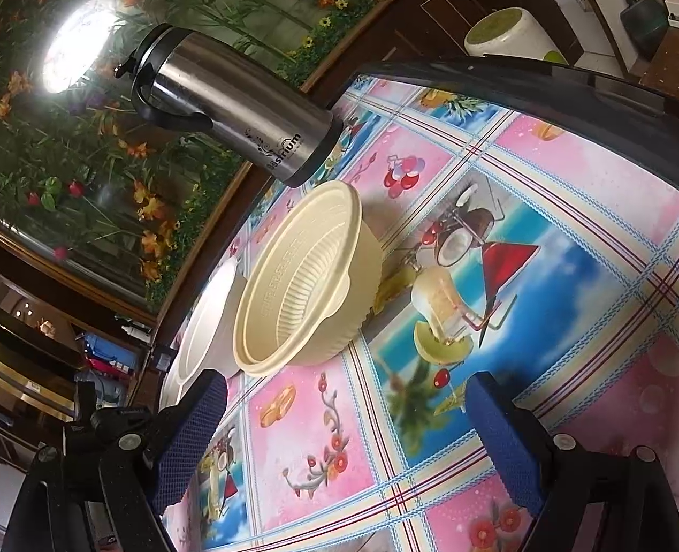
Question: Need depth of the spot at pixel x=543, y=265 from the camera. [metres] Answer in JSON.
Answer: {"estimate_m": 0.124}

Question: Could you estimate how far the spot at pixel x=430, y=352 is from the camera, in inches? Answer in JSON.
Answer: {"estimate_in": 6.1}

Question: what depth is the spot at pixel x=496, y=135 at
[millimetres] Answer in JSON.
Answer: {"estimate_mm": 180}

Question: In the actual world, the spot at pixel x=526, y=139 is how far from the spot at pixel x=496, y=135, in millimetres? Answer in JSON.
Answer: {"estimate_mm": 26}

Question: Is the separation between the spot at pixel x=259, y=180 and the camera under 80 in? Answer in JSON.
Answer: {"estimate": true}

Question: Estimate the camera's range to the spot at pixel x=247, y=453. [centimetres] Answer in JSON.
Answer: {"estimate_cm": 24.7}

